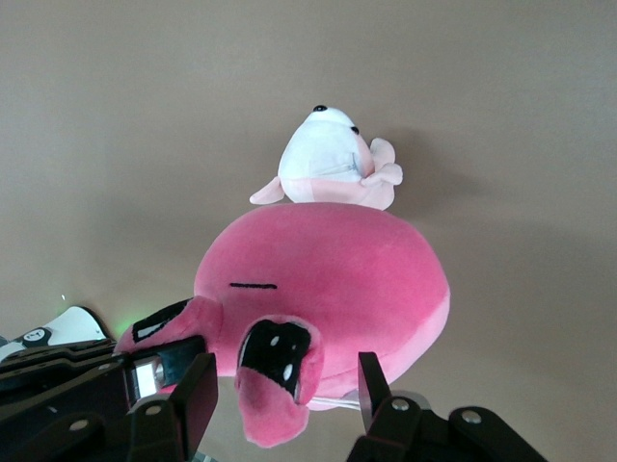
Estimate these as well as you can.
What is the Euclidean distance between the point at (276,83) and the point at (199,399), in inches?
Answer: The distance is about 19.4 inches.
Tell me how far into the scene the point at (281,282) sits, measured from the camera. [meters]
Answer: The point at (281,282) sits about 0.189 meters away.
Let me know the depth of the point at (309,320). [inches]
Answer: Approximately 7.1 inches.
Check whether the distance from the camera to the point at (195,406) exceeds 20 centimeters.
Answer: Nope
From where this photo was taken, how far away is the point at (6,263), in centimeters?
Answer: The point at (6,263) sits about 100.9 centimeters away.
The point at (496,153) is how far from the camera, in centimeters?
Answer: Approximately 44.8 centimeters.
